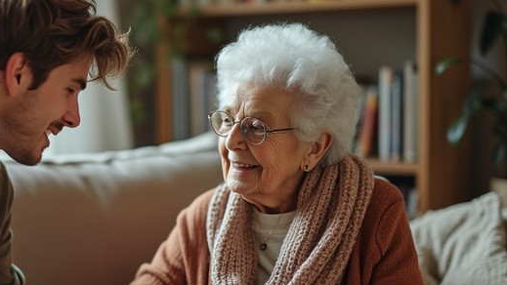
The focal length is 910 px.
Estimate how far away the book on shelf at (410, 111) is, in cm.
294.7
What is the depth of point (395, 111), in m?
2.992
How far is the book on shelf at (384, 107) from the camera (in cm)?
301.6
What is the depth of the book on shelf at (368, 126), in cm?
308.0
